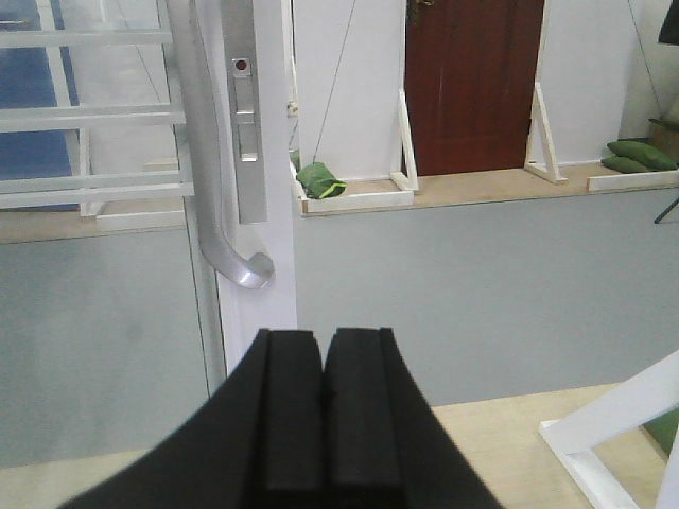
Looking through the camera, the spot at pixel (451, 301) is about 1.97 meters away.
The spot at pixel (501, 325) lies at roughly 1.81 meters from the camera.
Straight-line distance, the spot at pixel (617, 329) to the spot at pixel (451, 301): 0.55 meters.
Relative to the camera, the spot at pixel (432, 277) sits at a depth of 2.15 meters.
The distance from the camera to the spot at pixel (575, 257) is 2.31 meters.
